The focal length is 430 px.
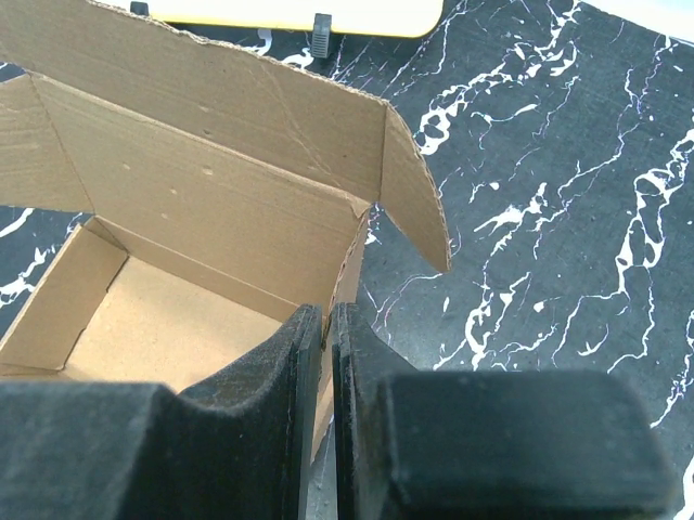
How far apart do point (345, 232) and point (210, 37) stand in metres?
0.297

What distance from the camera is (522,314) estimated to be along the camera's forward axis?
0.273 meters

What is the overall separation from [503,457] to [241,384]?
56mm

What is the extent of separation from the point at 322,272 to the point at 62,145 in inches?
5.83

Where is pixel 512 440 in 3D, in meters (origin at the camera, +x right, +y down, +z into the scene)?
(0.013, 0.013, 0.032)

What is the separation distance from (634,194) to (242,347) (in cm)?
28.9

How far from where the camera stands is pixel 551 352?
0.264m

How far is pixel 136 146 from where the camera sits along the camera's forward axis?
0.189m

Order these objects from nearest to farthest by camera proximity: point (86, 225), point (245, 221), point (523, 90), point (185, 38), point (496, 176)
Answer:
point (185, 38) → point (245, 221) → point (86, 225) → point (496, 176) → point (523, 90)

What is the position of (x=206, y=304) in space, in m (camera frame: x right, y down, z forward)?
(-0.094, 0.027, 0.285)

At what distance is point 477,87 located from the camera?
33.3 cm

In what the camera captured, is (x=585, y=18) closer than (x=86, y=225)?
No

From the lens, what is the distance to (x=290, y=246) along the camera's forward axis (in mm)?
191

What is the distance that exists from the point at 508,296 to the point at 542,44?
0.217m

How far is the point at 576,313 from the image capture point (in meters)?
0.272

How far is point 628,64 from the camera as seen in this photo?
1.089ft

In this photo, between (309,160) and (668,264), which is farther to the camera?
(668,264)

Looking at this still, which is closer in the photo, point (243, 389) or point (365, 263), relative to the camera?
point (243, 389)

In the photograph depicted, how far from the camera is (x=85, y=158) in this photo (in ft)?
0.700

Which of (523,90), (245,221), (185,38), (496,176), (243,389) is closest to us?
(243,389)

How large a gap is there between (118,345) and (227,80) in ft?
0.706

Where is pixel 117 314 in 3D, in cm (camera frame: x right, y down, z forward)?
(-15.6, 3.4, 28.6)

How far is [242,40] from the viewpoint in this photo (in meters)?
0.363
